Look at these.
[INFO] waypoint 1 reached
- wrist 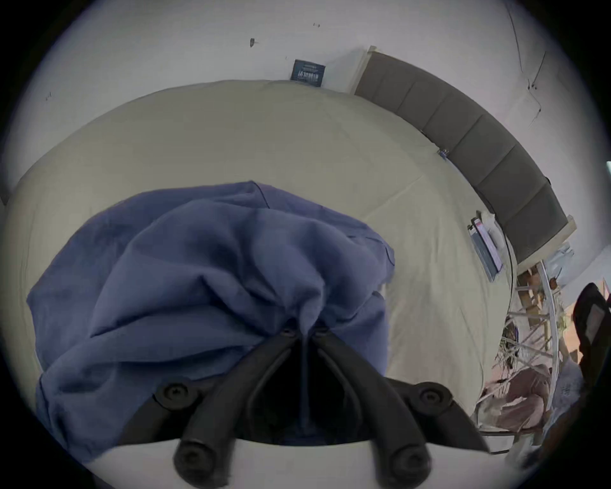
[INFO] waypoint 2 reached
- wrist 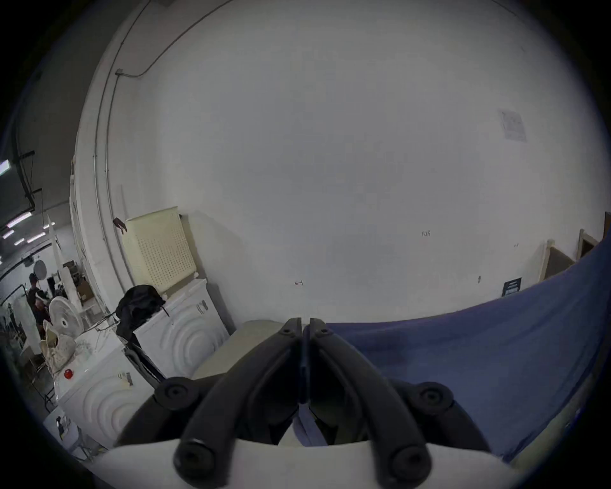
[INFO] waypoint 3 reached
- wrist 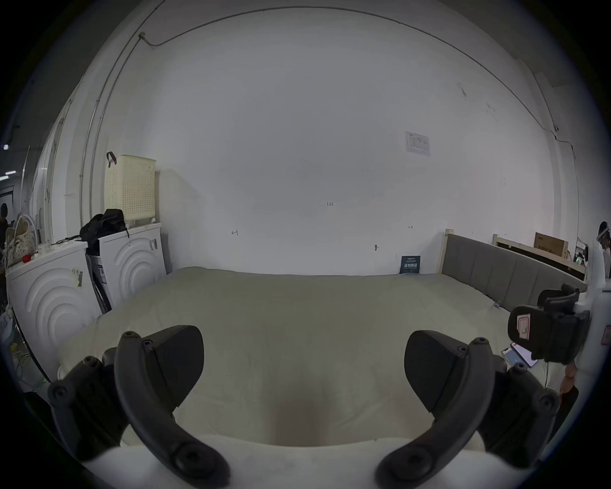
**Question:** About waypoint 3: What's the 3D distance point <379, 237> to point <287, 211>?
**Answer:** Roughly 642 millimeters in a straight line.

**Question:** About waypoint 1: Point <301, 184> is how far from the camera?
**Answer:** It's roughly 188 millimeters from the lens.

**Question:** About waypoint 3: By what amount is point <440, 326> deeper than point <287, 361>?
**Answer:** Point <440, 326> sits 93 millimeters further back.

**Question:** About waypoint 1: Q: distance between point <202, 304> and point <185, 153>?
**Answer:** Approximately 181 millimeters.

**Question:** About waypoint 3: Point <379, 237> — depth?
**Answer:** Roughly 1179 millimeters.

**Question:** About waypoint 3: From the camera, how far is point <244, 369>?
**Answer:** Estimated at 407 millimeters.

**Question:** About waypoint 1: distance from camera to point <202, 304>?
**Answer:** 103 millimeters, roughly.

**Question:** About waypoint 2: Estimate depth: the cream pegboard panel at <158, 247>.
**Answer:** Roughly 793 millimeters from the viewpoint.

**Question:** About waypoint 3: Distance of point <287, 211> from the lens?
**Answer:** Estimated at 1142 millimeters.

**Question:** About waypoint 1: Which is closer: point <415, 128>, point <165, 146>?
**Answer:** The nearer one is point <165, 146>.

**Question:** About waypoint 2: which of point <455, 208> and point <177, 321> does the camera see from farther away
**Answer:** Point <177, 321> lies farther out.

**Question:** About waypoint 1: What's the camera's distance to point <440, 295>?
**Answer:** Somewhere near 172 millimeters.

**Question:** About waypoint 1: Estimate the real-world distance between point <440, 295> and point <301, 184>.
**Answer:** About 209 millimeters, straight-line.

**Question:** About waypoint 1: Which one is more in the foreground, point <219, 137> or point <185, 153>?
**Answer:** Point <185, 153>, it seems.

